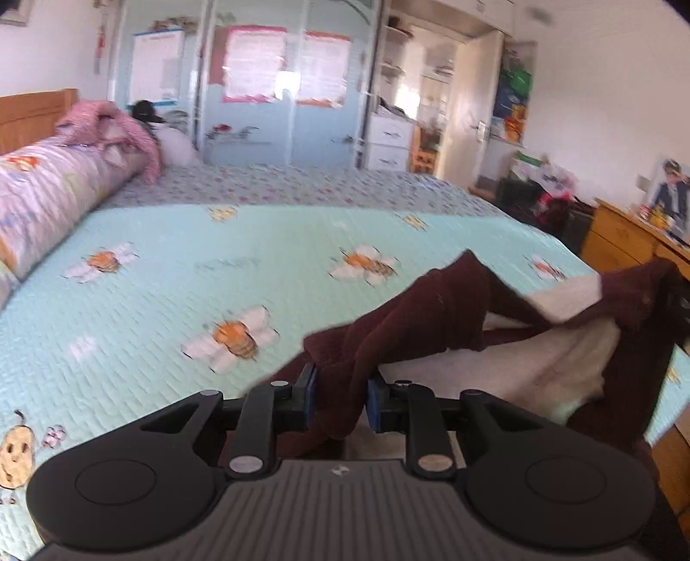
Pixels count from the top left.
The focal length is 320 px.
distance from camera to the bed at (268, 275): 23 inches
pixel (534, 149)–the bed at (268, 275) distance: 100 inches
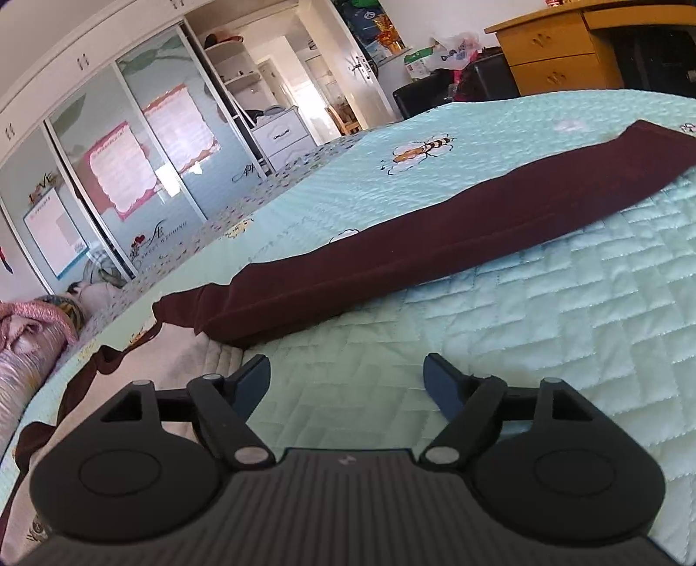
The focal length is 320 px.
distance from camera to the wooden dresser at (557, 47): 28 inches
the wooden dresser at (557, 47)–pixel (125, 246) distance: 108 inches
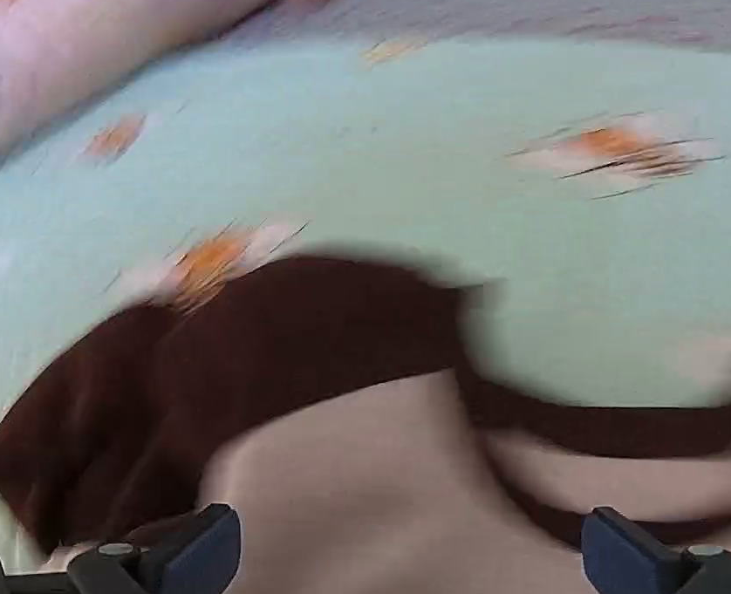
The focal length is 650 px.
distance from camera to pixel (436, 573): 8 inches
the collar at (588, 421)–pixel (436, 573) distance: 3 inches
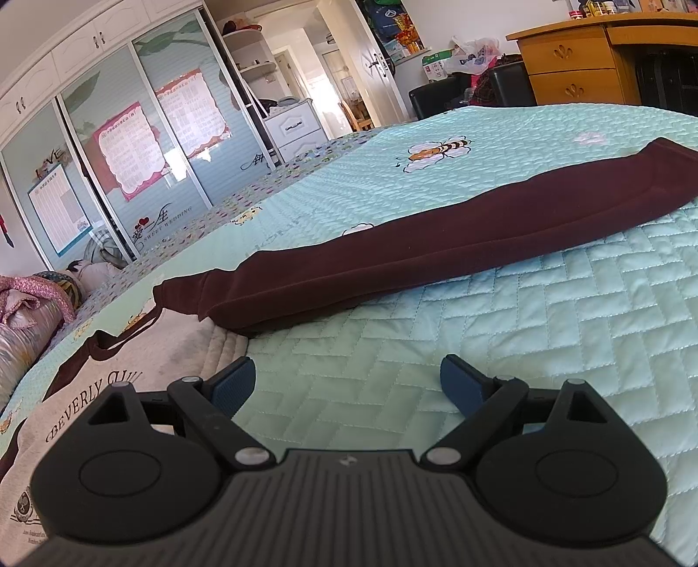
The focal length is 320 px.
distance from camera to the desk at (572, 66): 29 inches
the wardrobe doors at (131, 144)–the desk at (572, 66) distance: 101 inches
